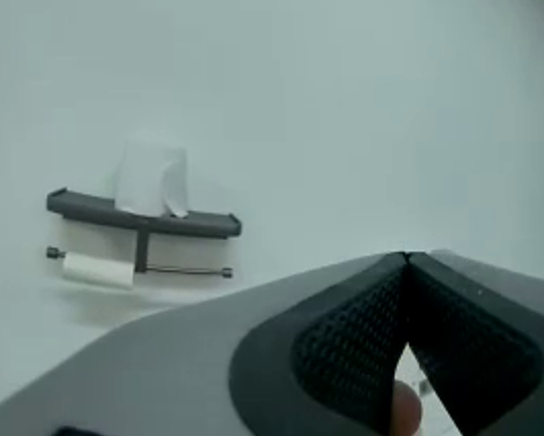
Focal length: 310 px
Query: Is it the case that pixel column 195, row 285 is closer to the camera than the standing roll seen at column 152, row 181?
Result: No
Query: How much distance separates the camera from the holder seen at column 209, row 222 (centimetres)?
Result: 56.1 cm
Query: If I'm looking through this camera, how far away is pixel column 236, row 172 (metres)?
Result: 0.641 m
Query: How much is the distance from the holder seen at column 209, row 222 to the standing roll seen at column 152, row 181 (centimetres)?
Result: 11.2 cm
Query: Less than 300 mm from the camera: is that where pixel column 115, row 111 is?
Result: No
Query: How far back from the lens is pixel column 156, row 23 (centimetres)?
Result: 55.9 cm
